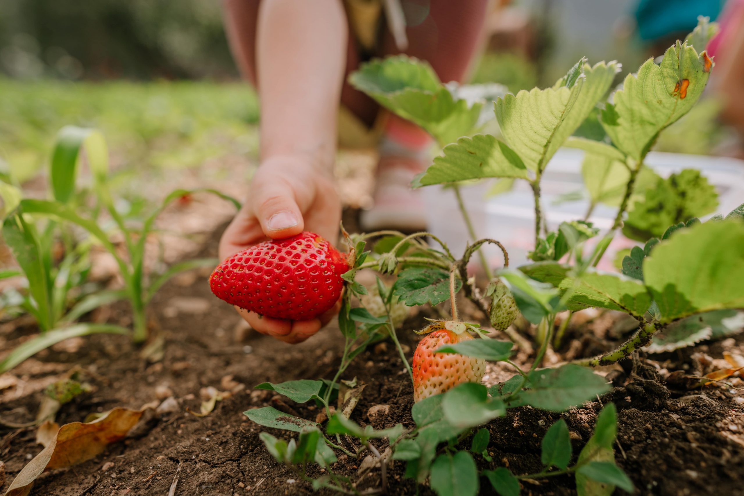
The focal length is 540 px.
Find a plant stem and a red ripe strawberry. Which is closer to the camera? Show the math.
Plant stem: pixel (472, 231), depth ≈ 24.4 cm
Red ripe strawberry: pixel (283, 277), depth ≈ 19.5 cm
Compare the depths: 19.5 < 24.4
Closer to the camera: red ripe strawberry
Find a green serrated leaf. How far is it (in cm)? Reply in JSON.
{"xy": [417, 96], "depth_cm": 22.3}
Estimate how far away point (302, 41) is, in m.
0.32
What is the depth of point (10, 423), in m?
0.23
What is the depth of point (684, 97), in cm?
17.8
